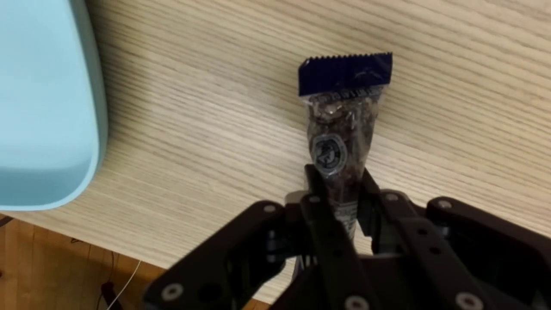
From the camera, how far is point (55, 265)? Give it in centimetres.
134.1

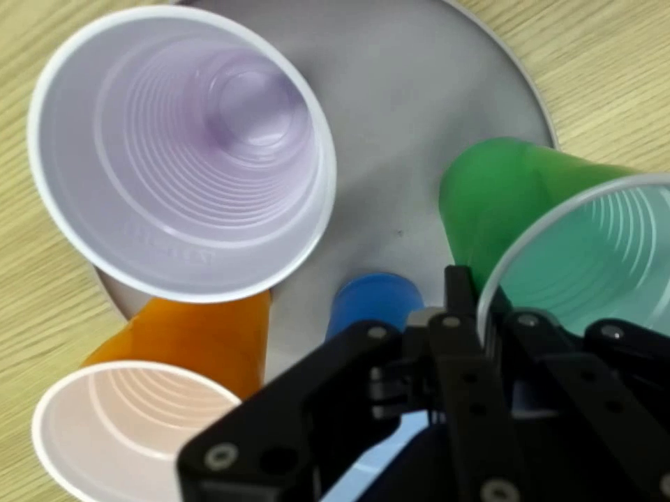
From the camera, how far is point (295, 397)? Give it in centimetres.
10.1

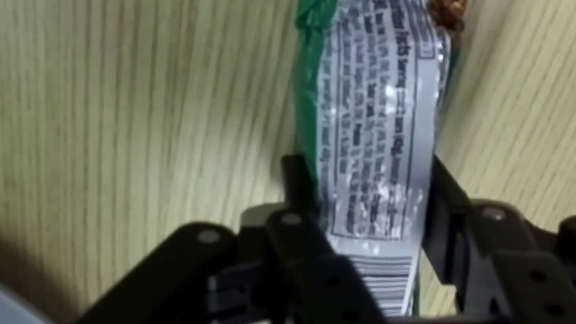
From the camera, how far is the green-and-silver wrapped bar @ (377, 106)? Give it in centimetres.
13.5

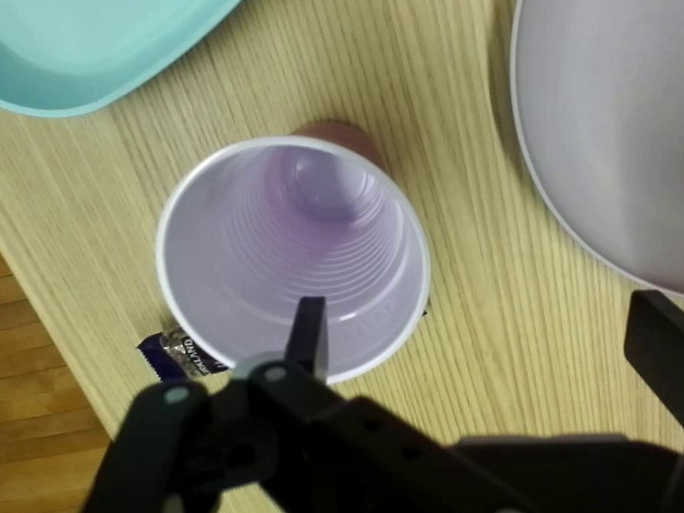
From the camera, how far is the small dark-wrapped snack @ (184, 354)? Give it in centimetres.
33.3

